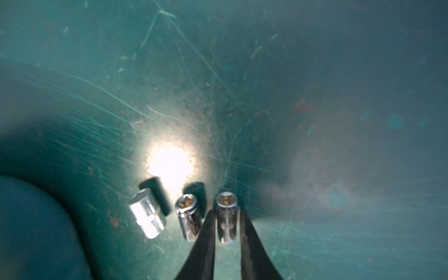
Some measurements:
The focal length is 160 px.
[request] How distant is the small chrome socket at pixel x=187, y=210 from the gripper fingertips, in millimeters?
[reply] 27 millimeters
